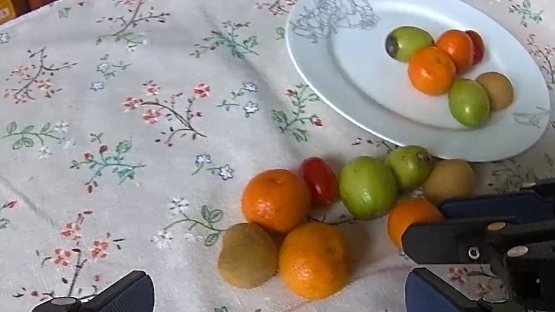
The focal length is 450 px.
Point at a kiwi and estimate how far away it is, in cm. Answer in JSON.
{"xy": [248, 254], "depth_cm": 19.5}
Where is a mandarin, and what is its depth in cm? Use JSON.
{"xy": [315, 259], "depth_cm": 19.0}
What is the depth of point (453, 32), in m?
0.30
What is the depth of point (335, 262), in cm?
19.2
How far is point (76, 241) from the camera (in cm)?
21.0
